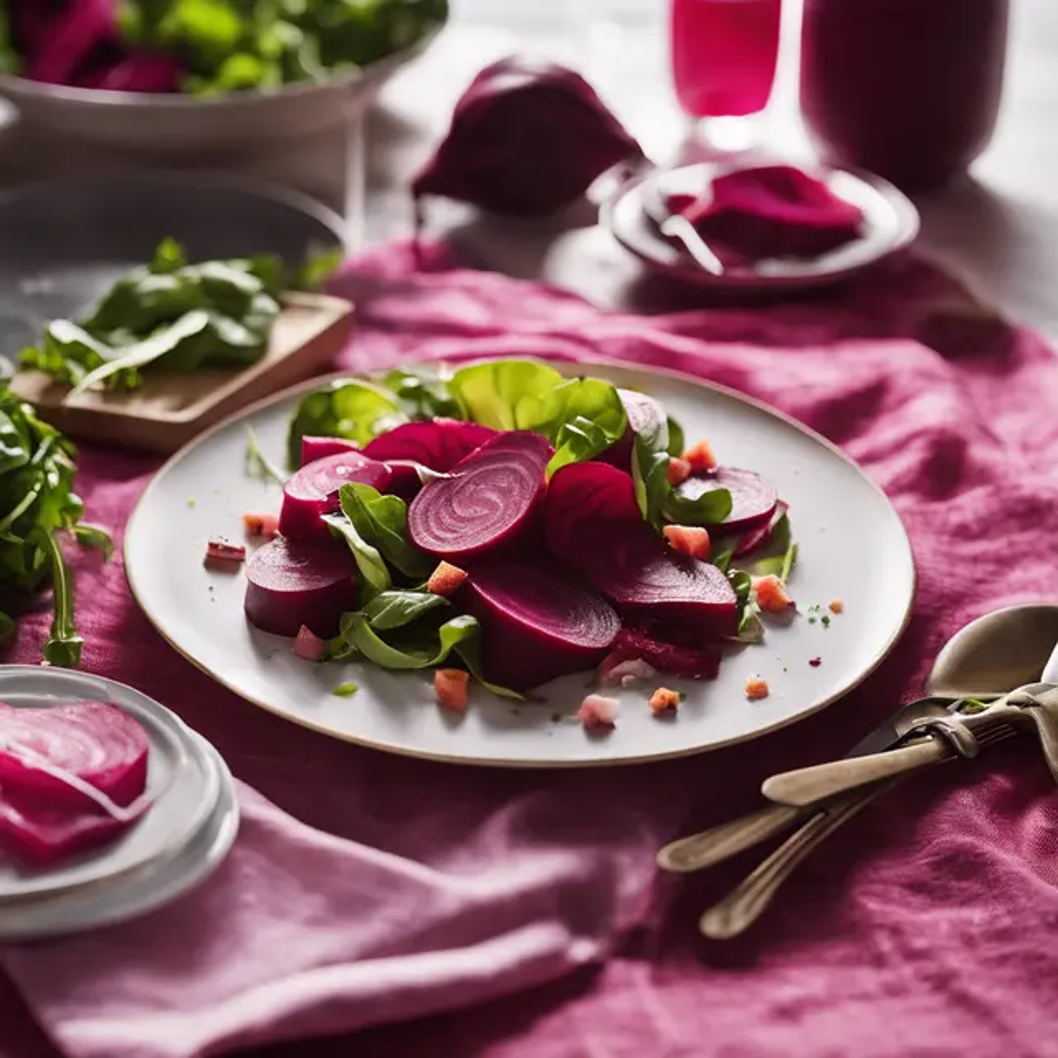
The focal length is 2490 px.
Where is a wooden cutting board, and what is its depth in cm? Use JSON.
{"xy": [197, 390], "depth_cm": 102.7}
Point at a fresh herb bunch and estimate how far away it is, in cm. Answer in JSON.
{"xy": [172, 319], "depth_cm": 105.8}
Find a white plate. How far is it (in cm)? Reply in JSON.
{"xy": [508, 728], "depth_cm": 80.0}
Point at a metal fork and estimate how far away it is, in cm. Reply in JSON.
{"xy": [797, 853], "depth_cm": 76.9}
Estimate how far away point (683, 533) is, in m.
0.864
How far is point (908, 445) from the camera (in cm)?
100.5
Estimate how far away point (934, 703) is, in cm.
82.7
